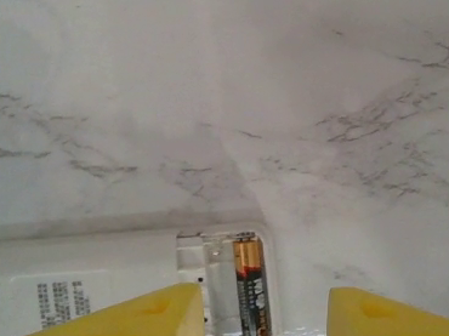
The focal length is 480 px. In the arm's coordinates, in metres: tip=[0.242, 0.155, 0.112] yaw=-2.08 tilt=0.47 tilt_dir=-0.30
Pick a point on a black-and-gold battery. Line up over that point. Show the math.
Black-and-gold battery: pixel (248, 249)
Where the gripper would land: (293, 220)
Error right in the image ≈ -0.017 m
Error up in the image ≈ -0.009 m
Image right, in the arm's axes = (cos(yaw), sin(yaw)) = (cos(-2.08), sin(-2.08)) = (-0.487, -0.873)
Image up, in the arm's axes = (-sin(yaw), cos(yaw)) = (0.873, -0.487)
Move = error right × image right + error up × image up = -0.017 × (-0.487, -0.873) + (-0.009) × (0.873, -0.487) = (0.000, 0.019) m
Target = tip + move = (0.242, 0.155) + (0.000, 0.019) = (0.242, 0.174) m
Distance to move = √(0.000² + 0.019²) = 0.019 m
Lined up already (within 0.02 m)? 0.019 < 0.02, so yes
